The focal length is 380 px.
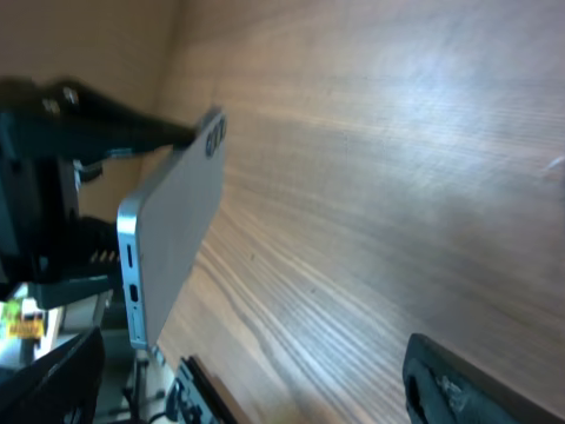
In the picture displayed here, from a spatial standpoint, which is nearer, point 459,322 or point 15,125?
point 15,125

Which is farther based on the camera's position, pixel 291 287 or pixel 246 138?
pixel 246 138

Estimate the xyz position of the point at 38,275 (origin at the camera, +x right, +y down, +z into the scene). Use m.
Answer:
(-0.125, 0.032, 0.185)

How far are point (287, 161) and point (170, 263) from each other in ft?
0.937

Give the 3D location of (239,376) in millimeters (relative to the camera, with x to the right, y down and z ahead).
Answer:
(-53, 198, 457)

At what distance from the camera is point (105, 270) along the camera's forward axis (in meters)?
0.198

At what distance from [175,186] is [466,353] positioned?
0.742 feet

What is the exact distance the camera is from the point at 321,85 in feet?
1.333

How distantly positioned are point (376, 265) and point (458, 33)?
0.191 metres

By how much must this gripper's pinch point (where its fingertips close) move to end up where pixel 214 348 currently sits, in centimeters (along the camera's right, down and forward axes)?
(-8.4, 14.7, 40.9)

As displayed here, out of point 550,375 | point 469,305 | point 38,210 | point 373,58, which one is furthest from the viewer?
point 373,58

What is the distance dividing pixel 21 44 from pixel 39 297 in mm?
667

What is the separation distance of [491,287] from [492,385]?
215 millimetres

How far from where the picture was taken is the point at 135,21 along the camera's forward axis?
2.386 feet

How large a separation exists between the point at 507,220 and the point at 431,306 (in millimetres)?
80

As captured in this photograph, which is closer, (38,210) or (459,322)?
(38,210)

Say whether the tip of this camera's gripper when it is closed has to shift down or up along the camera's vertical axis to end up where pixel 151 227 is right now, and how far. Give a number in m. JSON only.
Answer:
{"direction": "up", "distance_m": 0.029}

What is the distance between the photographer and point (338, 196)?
1.213 feet

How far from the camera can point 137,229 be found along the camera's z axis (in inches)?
4.98

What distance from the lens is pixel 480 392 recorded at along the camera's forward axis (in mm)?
67

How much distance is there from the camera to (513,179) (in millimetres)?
258

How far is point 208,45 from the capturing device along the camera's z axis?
0.625m

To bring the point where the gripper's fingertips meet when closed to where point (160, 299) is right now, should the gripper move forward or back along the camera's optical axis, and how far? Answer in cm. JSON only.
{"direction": "forward", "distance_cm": 6.1}

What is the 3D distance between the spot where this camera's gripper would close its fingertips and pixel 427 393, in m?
0.040

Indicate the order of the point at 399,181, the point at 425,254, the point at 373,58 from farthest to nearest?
1. the point at 373,58
2. the point at 399,181
3. the point at 425,254

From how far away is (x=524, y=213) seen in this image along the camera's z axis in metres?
0.251

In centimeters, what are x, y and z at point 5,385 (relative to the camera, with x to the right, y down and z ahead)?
(-4.8, 3.0, 6.2)
